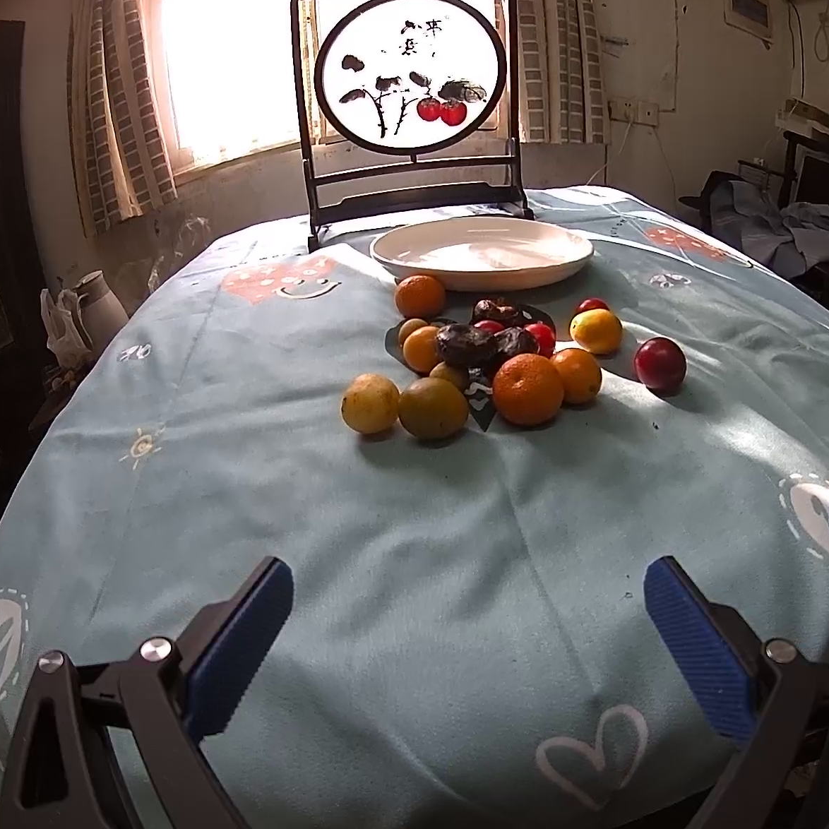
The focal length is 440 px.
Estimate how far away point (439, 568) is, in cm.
19.6
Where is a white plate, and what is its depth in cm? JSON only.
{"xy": [472, 253], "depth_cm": 51.1}
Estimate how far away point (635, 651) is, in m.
0.147
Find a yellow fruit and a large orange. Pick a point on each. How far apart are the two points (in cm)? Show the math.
Yellow fruit: at (370, 403), depth ≈ 25.7 cm
Large orange: at (527, 387), depth ≈ 25.4 cm
Offset across the image ≈ 9.5 cm
Depth offset = 25.7 - 25.4 = 0.3 cm
Straight-line distance = √(offset across the image² + depth offset²) = √(9.5² + 0.3²) = 9.5 cm
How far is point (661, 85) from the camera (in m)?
1.013
